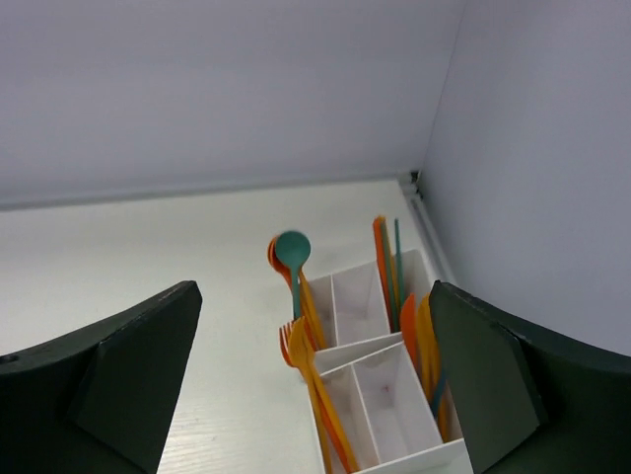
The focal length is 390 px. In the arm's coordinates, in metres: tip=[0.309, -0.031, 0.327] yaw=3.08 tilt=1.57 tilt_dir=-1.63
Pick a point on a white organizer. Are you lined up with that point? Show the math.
White organizer: pixel (378, 397)
Where the gripper would land, going straight down: (311, 468)
Error right in the image: about 0.076 m
Error up in the image: about 0.072 m
Image right, in the arm's axes = (cos(yaw), sin(yaw)) = (cos(3.08), sin(3.08)) = (-0.998, 0.062)
Image up, in the arm's axes = (-sin(yaw), cos(yaw)) = (-0.062, -0.998)
Move = error right * image right + error up * image up = 0.076 * (-0.998, 0.062) + 0.072 * (-0.062, -0.998) = (-0.080, -0.067) m
Goal = tip + move = (0.309, -0.031) + (-0.080, -0.067) = (0.229, -0.098) m
Length of the move = sqrt((-0.080)^2 + (-0.067)^2) = 0.104 m
Lined up (within 0.02 m)? 0.104 >= 0.02, so no
